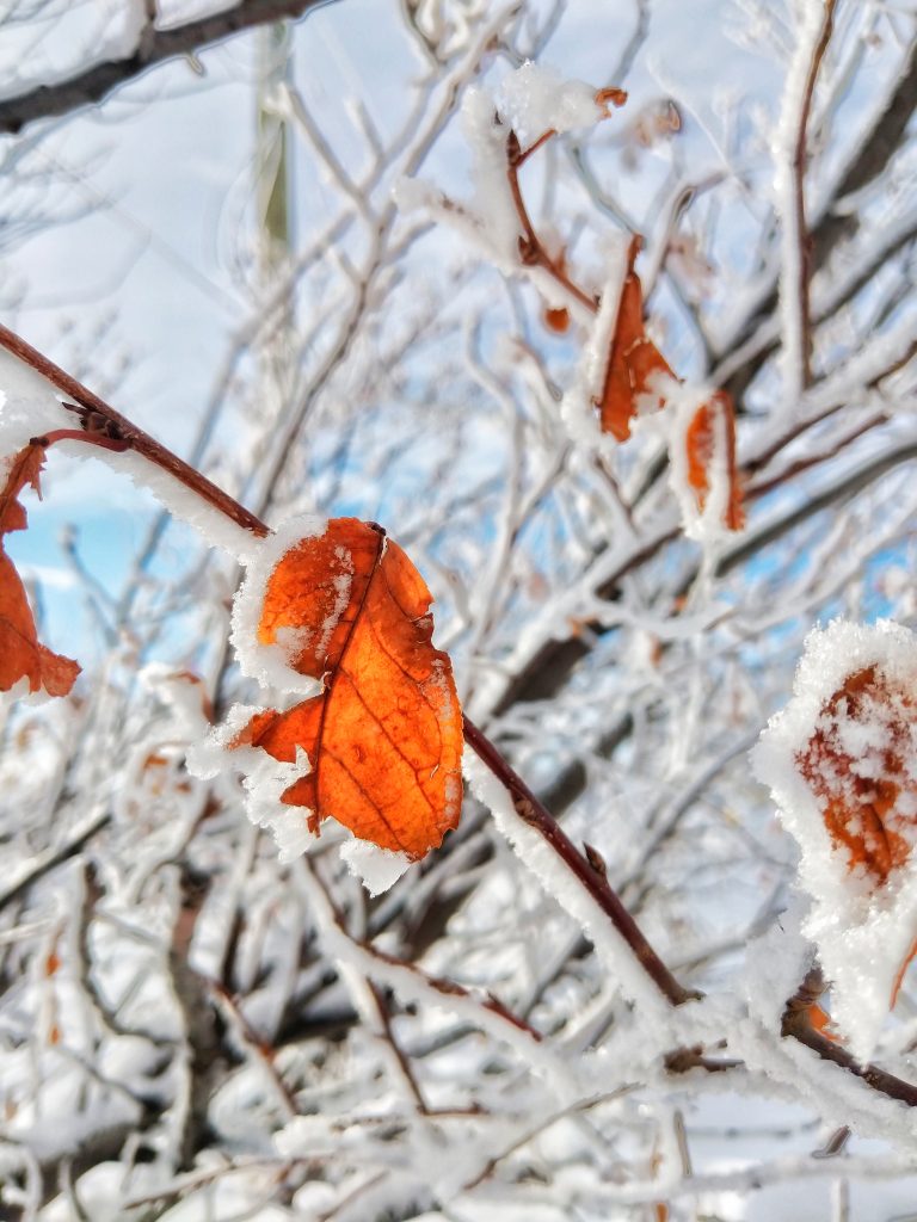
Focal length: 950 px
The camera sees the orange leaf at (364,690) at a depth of five inches.
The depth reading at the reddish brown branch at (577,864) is six inches.
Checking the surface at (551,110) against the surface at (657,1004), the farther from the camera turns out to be the surface at (551,110).
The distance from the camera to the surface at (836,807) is five inches.
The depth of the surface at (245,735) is five inches.
